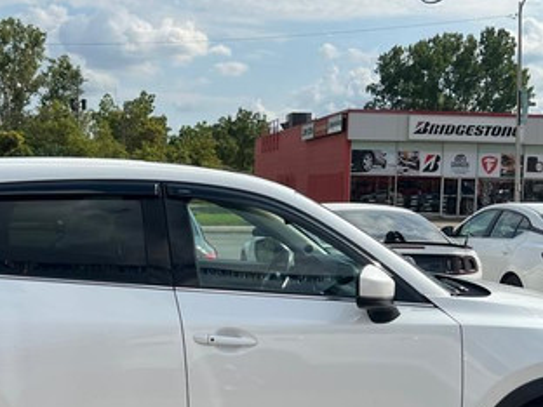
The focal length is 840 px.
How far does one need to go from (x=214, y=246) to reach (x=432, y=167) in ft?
126

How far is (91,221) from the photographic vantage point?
3540 mm

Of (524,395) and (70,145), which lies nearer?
(524,395)

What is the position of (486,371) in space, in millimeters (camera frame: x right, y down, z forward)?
(890, 702, 3580)

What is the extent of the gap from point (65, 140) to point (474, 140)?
1096 inches

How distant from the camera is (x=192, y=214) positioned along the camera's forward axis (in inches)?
143

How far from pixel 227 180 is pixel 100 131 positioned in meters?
64.3

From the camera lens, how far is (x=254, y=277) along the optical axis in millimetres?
3575

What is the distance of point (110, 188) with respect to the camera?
11.8 feet

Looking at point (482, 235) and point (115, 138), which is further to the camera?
point (115, 138)

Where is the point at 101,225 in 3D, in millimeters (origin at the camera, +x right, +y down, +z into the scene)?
(-721, 92, 3543)

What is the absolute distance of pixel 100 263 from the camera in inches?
136

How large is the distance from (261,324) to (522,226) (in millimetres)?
7398

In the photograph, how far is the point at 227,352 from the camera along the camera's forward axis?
11.1 ft

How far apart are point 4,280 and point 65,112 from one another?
215 feet

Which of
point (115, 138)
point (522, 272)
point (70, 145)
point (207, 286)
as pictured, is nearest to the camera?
point (207, 286)

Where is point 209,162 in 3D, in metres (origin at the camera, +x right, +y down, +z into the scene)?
(-5.20, -3.40, 70.62)

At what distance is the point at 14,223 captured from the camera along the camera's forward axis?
3.48m

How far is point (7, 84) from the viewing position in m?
76.8

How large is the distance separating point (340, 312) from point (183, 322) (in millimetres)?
656

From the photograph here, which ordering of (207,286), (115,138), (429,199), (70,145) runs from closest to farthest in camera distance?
1. (207,286)
2. (429,199)
3. (70,145)
4. (115,138)

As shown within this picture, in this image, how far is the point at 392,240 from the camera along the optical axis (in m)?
8.42
